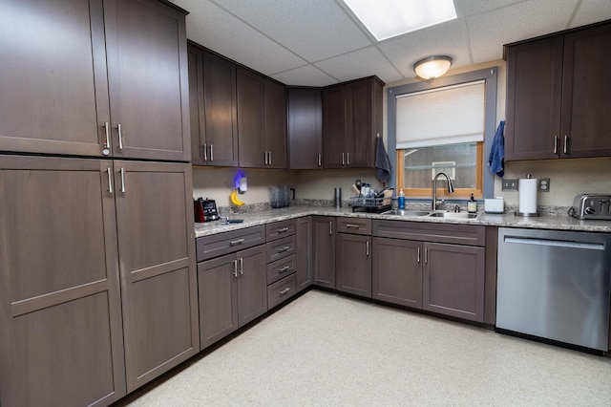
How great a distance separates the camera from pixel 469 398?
162 cm

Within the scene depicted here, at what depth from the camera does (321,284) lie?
318 cm

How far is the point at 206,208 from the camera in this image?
8.22 feet

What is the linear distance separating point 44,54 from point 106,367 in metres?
1.55

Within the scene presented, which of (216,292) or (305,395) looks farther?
(216,292)

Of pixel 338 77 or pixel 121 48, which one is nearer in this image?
pixel 121 48

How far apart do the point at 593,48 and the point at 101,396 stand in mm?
3903

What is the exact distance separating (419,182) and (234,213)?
209 cm

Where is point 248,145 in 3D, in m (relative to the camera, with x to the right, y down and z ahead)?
(-0.57, -0.58, 2.83)

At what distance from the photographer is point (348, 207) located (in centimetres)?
354

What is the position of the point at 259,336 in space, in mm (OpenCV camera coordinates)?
(-379, 1090, 2326)

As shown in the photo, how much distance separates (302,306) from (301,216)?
3.00 feet

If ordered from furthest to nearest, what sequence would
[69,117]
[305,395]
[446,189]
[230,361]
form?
[446,189]
[230,361]
[305,395]
[69,117]

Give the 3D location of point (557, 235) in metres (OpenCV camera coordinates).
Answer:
(1.80, 0.23, 2.04)

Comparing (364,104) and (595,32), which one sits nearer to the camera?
(595,32)

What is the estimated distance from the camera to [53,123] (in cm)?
130

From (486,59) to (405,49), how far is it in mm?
880

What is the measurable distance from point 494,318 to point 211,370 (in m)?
2.20

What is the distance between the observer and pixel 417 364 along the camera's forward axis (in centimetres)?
194

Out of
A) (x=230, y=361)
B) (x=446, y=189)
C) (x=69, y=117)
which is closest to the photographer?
(x=69, y=117)

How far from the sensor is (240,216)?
2939 millimetres

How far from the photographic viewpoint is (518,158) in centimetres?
240

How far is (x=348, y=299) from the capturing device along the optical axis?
120 inches
